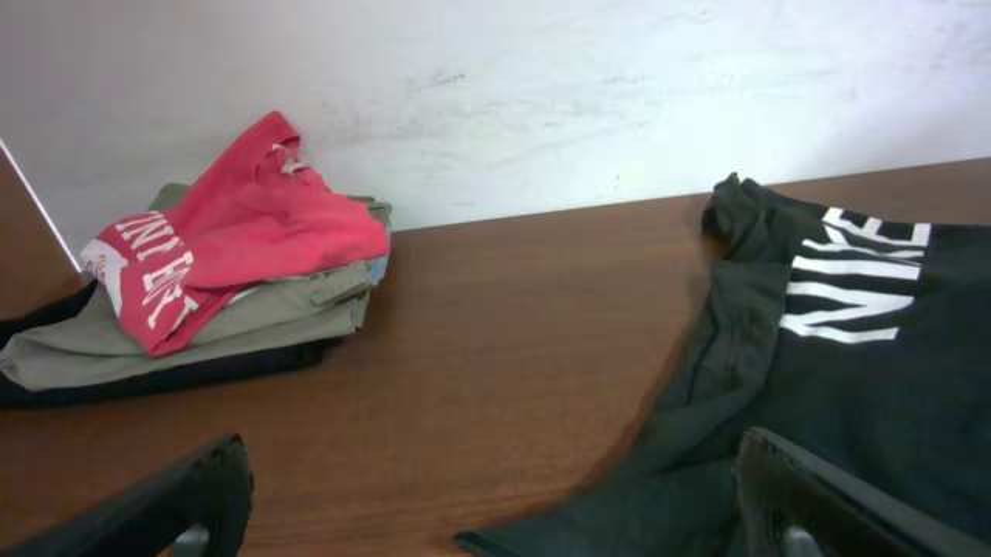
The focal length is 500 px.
### Which image half, right or left, should the arm drop a lid in so it shares a side with the part of the dark charcoal T-shirt at [838, 356]? Return JSON.
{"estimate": "right"}

### Which way should the camera pan to push the red garment at [259, 225] out of the frame as quickly as possible: left or right? Return JSON.
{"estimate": "right"}

### If air were blown at the red garment at [259, 225] from the outside inward toward the photo's middle, which way would the red garment at [259, 225] be pushed, left or right? Return JSON.
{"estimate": "right"}

